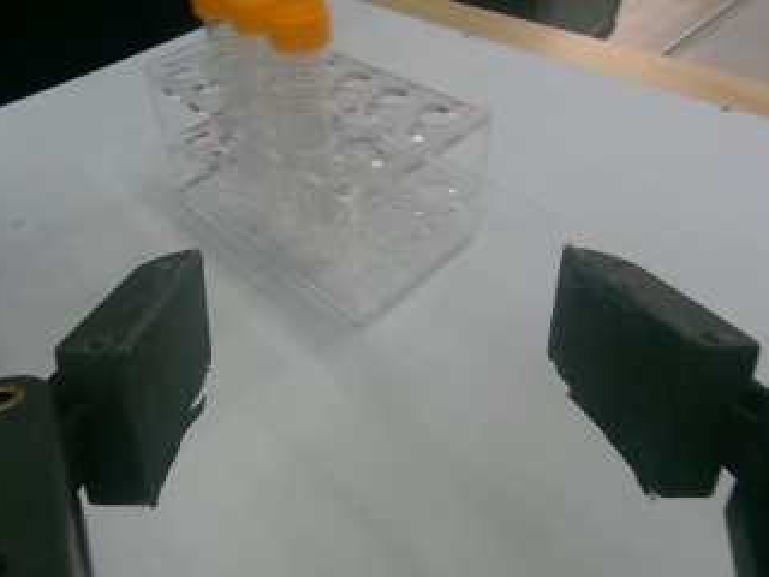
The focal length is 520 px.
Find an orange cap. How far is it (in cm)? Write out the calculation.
Position in the image: (306, 42)
Edges: (270, 27), (330, 27)
Size in the image = 330 − 270 = 60 px
Real size ≈ 1.9 cm
Distance = focal length × real size / size in the image = 520 × 1.9 / 60 = 16.5 cm
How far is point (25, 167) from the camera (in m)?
0.336
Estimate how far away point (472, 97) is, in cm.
36.4
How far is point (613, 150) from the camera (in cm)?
31.2
